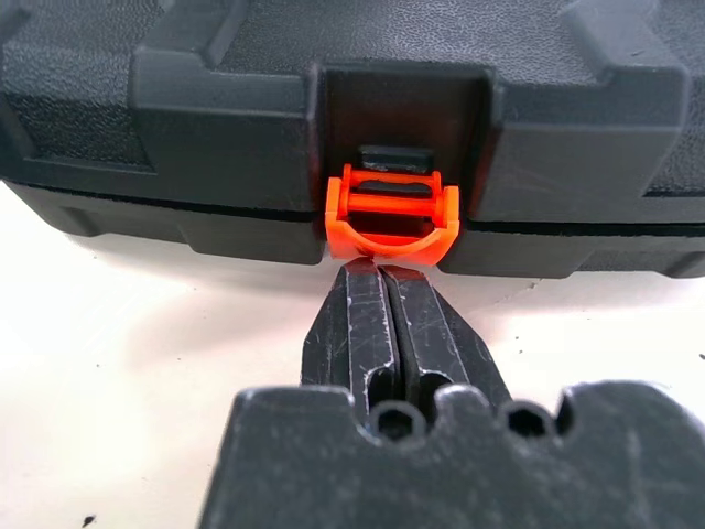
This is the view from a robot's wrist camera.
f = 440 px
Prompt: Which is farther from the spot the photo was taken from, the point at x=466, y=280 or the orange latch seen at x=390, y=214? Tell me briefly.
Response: Farther: the point at x=466, y=280

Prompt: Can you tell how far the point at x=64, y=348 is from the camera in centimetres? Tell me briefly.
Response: I'd estimate 12.0 centimeters.

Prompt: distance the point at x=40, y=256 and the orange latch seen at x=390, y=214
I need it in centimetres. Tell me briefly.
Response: About 11.8 centimeters.

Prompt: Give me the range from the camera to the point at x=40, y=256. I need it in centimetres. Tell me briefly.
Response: 13.8 centimeters.

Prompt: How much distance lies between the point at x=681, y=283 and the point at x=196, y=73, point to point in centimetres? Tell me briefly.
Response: My estimate is 14.7 centimeters.

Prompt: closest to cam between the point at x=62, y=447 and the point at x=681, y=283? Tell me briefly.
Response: Pretty sure it's the point at x=62, y=447.

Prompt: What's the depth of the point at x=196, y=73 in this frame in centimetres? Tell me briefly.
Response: It's roughly 8.1 centimeters from the lens.

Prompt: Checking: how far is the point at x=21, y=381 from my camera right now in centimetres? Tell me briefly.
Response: Approximately 11.5 centimeters.

